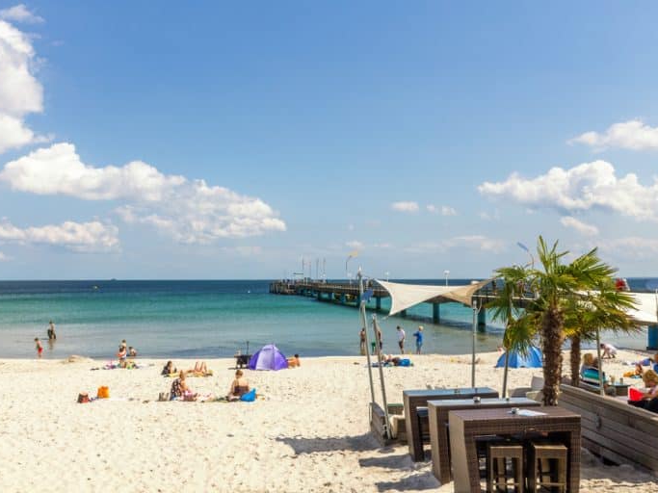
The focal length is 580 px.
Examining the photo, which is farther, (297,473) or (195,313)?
(195,313)

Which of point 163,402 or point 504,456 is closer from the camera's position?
point 504,456

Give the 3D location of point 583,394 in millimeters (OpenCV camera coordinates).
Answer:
(3264, 1900, 7408)

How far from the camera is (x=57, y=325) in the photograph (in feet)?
153

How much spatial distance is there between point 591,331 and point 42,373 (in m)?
18.0

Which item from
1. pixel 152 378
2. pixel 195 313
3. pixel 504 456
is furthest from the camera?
pixel 195 313

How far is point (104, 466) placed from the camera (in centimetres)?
810

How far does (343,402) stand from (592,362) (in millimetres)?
6399

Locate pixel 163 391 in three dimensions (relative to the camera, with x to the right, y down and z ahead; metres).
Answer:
(-4.31, 3.78, 14.97)

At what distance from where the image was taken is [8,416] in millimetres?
11613

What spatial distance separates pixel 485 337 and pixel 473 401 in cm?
3263

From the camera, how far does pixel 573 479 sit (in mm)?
5549

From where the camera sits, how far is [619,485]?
597cm

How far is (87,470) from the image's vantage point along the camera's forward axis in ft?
26.0

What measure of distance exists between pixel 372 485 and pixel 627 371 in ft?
47.4

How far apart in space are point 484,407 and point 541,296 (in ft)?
6.22

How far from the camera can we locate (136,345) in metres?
33.4

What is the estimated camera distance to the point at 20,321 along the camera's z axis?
5126cm

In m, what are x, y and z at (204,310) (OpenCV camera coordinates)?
(-14.60, 7.54, 67.62)

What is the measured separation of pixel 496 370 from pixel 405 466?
39.6 ft

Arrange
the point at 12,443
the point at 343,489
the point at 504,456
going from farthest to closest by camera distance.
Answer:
the point at 12,443
the point at 343,489
the point at 504,456

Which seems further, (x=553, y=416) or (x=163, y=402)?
(x=163, y=402)

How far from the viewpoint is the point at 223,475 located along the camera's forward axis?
25.2 feet
